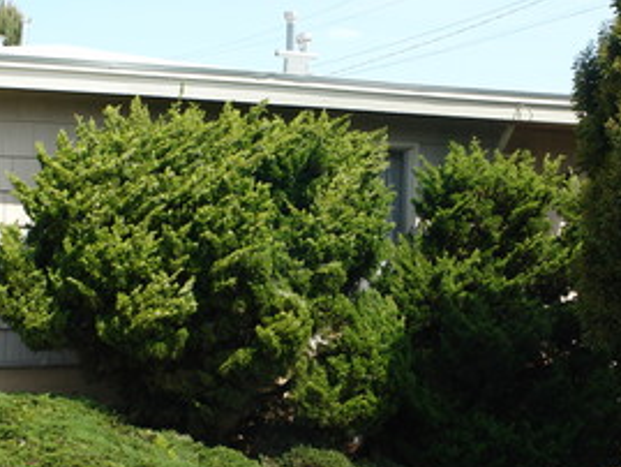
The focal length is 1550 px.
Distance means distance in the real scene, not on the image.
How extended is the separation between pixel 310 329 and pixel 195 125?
2115mm

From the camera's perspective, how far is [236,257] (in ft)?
41.9

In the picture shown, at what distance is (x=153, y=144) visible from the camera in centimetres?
1345

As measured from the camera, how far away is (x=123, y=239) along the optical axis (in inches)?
512

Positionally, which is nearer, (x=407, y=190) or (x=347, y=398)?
(x=347, y=398)

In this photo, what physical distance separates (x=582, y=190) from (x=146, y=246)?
3641 mm

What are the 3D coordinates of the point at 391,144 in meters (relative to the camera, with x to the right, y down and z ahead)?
(0.87, -0.96, 16.74)

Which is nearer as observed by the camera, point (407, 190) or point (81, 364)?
point (81, 364)

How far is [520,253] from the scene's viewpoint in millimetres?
14452

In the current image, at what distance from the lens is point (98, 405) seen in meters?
13.5

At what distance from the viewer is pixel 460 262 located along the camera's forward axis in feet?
46.8

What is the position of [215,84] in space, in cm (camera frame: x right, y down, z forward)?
(-94, -147, 1535)

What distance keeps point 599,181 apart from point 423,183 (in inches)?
142

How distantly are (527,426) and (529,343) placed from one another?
0.74 metres

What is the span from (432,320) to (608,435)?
6.37 feet

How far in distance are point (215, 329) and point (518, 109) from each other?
5161mm

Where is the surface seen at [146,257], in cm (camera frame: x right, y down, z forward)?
(-137, 20, 1288)

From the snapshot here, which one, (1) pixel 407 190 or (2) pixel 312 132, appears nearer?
(2) pixel 312 132

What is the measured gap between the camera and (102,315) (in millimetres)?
13140

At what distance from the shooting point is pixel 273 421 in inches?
546

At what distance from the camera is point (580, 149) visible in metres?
11.7
